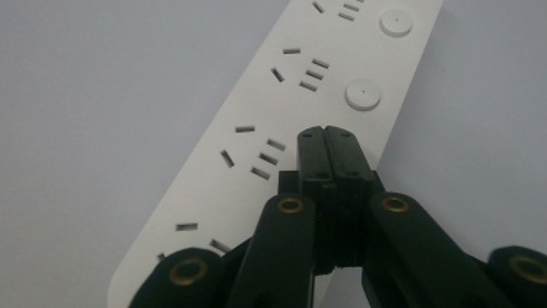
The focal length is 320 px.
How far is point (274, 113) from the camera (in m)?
0.128
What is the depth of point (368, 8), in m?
0.149
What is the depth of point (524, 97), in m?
0.166
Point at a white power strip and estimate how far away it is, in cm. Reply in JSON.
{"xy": [327, 76], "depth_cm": 13.5}
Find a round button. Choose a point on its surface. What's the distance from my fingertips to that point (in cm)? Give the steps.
Where the fingertips would meet: pixel (314, 151), depth ~ 11.2 cm
Round button: pixel (362, 89), depth ~ 13.0 cm
Forward = object depth - fingertip depth = 13.0 - 11.2 = 1.8 cm
Right of the fingertips ~ 2.1 cm
Down from the fingertips ~ -2.4 cm
Straight-line distance = sqrt(forward**2 + right**2 + down**2) = sqrt(1.8**2 + 2.1**2 + (-2.4)**2) = 3.7 cm
